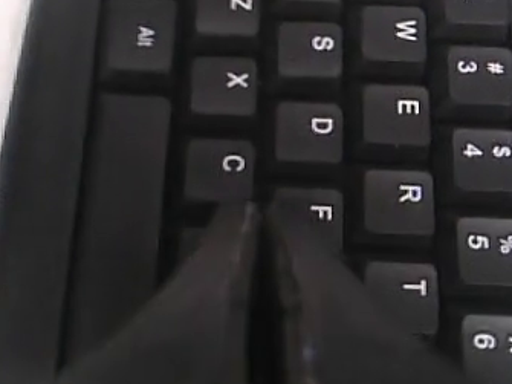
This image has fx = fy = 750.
If I want the fingers aimed exactly at the keyboard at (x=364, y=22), how do I shift them without going forward? Roughly is fine. Right 25 millimetres / up 27 millimetres.
What's the depth of the keyboard in this frame? Roughly is fine. 172 millimetres.
remaining end effector advance to the space bar? Roughly is fine. 37 millimetres.
Is the space bar right of the gripper or left of it? Left.
